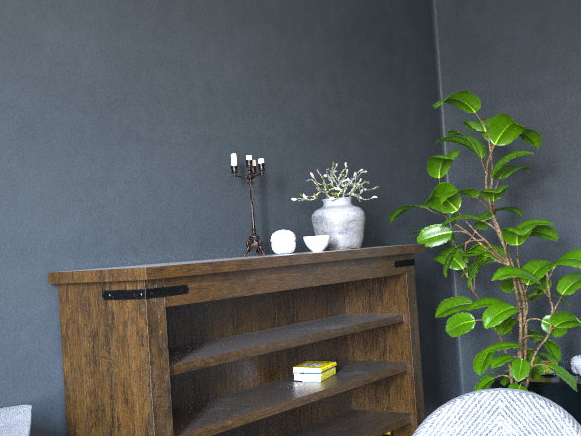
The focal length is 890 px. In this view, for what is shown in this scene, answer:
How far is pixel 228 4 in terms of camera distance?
12.8 feet

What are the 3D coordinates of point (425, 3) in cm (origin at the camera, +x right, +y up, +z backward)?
(84, 134, -558)

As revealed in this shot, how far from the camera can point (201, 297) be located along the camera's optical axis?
2.96 meters

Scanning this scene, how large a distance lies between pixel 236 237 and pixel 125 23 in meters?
1.03

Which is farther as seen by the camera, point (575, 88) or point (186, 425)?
point (575, 88)

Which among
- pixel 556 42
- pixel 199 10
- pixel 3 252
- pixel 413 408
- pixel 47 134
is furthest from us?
pixel 556 42

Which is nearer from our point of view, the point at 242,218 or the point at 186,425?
the point at 186,425

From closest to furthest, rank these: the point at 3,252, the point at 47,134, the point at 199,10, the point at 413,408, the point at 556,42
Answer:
the point at 3,252 → the point at 47,134 → the point at 199,10 → the point at 413,408 → the point at 556,42

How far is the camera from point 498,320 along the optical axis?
4.09 metres

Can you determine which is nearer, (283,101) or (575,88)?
(283,101)

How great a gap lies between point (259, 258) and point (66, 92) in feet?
2.94

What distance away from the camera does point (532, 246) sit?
5330 mm

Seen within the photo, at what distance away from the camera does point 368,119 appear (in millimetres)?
4870

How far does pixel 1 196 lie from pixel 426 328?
3.08 m

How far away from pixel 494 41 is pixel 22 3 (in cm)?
330

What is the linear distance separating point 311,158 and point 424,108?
1.36 meters

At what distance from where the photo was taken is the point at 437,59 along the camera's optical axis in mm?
5653

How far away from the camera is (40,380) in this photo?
291 cm

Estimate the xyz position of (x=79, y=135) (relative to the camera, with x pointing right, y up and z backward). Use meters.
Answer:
(-0.75, 0.29, -3.12)

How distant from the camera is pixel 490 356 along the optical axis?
14.8 feet

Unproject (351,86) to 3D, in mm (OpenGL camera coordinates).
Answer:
(324, 701, -4742)

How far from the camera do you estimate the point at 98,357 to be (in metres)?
2.86

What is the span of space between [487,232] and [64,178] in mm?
3156
